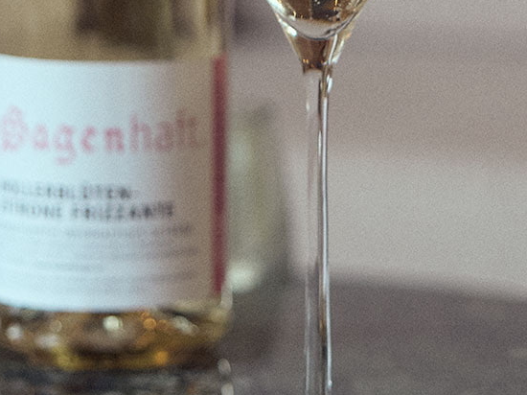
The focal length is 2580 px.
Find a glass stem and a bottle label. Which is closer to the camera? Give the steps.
Glass stem: pixel (319, 261), depth ≈ 70.4 cm
Bottle label: pixel (101, 182), depth ≈ 79.9 cm
Compare the depths: 70.4 < 79.9
Closer to the camera: glass stem
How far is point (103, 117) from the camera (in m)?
0.800
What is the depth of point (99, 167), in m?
0.799
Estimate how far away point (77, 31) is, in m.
0.868
